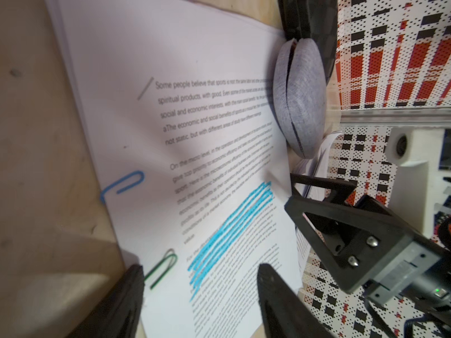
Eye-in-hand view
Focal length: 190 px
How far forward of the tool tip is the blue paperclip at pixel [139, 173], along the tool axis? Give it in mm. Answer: 19 millimetres
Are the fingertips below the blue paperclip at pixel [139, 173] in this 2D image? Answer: yes
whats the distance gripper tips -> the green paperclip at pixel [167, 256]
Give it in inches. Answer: 1.1 inches
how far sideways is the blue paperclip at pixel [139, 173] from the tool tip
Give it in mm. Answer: left: 29 millimetres
